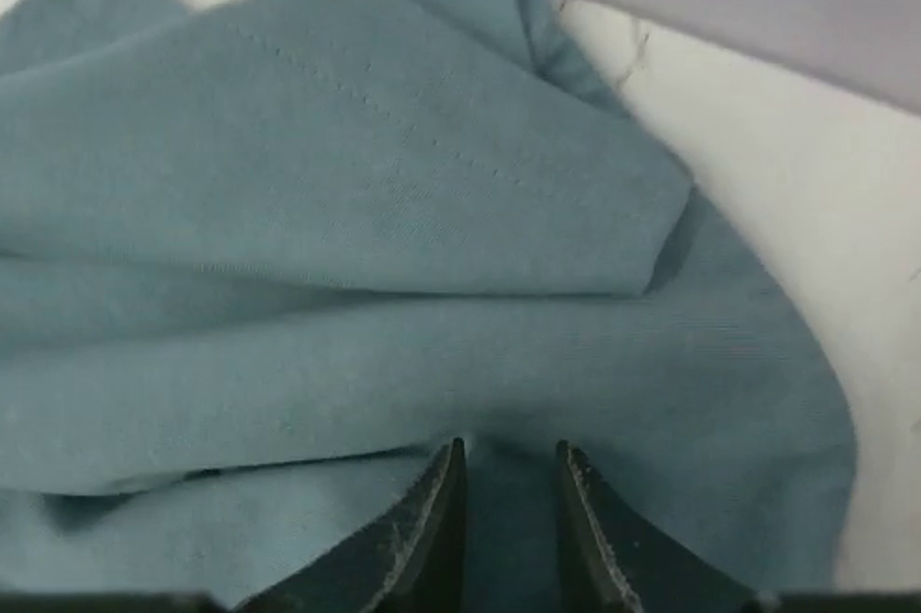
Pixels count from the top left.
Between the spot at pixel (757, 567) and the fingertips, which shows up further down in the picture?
The spot at pixel (757, 567) is further down in the picture.
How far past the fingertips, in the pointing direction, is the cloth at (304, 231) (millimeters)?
Around 37 mm to go.
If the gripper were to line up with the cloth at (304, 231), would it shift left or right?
Left, I think.
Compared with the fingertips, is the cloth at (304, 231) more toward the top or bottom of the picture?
The cloth at (304, 231) is closer to the top edge than the fingertips.
